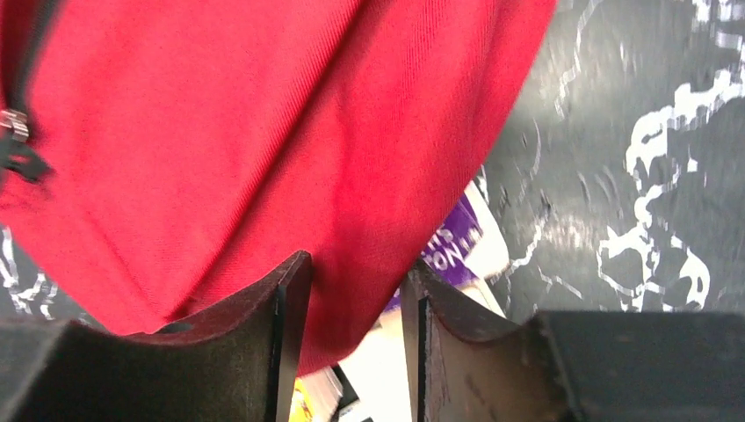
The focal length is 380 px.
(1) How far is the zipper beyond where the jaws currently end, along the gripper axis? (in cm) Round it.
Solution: Projected onto the approach axis, the distance from the fingertips to the zipper comes to 9 cm.
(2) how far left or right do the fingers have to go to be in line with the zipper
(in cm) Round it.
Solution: Relative to the jaws, the side-to-side position of the zipper is 20 cm to the left.
